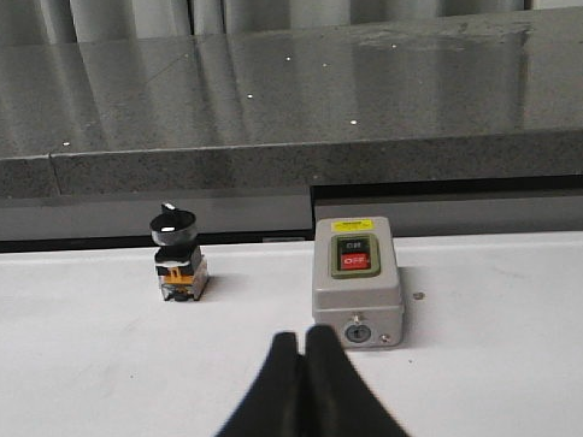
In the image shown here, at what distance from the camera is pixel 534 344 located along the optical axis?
38.7 cm

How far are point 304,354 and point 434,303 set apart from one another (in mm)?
353

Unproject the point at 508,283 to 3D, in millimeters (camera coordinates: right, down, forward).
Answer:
(165, 49, 451)

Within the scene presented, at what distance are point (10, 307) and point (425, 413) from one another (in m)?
0.335

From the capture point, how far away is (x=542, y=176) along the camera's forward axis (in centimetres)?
48.0

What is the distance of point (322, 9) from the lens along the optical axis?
108.2 centimetres

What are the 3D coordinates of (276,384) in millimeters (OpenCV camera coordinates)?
(-2, 25, 90)

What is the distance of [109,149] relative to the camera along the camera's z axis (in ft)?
1.698

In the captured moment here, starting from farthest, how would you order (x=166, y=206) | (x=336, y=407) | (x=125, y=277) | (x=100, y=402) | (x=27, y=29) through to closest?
1. (x=27, y=29)
2. (x=125, y=277)
3. (x=166, y=206)
4. (x=100, y=402)
5. (x=336, y=407)

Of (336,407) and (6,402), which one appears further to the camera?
(6,402)

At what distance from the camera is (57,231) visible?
56.0 centimetres

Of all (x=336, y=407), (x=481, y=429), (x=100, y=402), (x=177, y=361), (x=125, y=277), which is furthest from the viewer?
(x=125, y=277)

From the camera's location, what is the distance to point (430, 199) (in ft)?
1.698

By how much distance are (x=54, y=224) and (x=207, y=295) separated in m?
0.184

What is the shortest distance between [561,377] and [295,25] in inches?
35.30

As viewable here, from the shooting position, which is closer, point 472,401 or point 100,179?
point 472,401

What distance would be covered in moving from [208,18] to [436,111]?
2.129 feet

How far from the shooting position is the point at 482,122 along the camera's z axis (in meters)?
0.500

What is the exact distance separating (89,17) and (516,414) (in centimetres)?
102.9

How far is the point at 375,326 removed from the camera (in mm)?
385

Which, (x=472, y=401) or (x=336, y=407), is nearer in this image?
(x=336, y=407)

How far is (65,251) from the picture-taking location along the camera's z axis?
56.8cm

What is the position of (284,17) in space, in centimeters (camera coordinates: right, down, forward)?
(-1.2, -37.6, 110.9)
